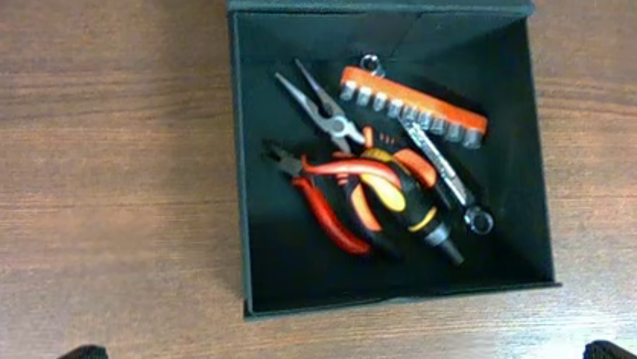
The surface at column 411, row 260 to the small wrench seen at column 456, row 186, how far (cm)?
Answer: 6.7 cm
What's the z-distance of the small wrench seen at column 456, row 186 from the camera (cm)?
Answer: 37.3 cm
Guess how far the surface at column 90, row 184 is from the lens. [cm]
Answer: 35.3 cm
